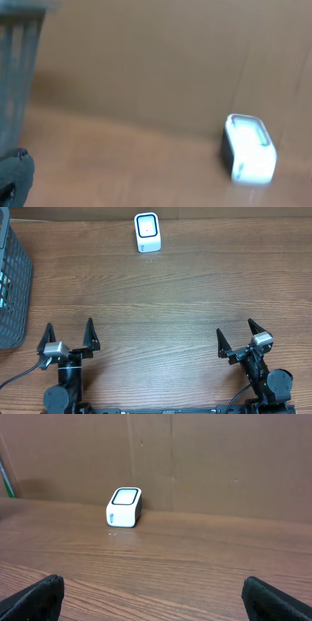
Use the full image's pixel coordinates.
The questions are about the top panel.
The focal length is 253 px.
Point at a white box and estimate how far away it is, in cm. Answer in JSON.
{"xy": [251, 148], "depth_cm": 51.1}
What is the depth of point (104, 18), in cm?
63.1
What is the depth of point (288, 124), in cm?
65.0
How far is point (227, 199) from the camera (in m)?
0.44
